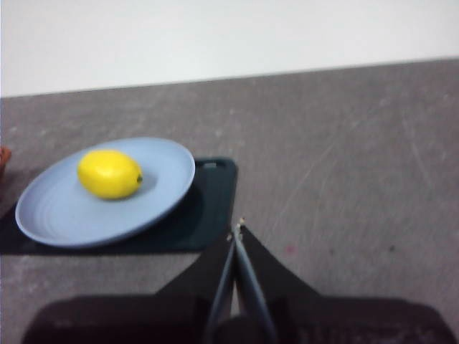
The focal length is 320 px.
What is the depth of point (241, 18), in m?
0.681
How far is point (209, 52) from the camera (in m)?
0.723
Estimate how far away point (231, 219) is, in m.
0.347
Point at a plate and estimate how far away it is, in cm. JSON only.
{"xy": [58, 214], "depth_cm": 36.8}
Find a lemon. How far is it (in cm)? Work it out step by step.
Location: (109, 173)
Opposite edges: (77, 174), (141, 174)
Size in the image = 141 - 77 = 64 px
Real size: about 6.8 cm
Distance from the camera = focal length * real size / size in the image = 320 * 6.8 / 64 = 34.0 cm
